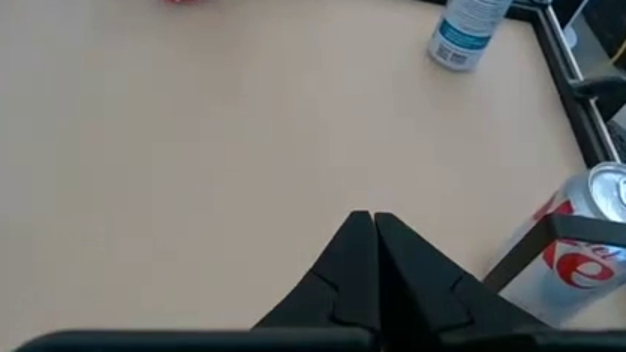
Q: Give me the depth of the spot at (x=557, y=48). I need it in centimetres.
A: 55.1 cm
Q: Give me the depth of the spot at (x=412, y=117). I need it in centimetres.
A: 46.5 cm
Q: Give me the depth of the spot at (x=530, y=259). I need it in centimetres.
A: 19.4 cm
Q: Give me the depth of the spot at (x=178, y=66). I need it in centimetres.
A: 44.6 cm
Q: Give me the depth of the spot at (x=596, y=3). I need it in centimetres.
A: 194.7 cm
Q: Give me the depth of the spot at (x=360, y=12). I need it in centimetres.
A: 54.9 cm
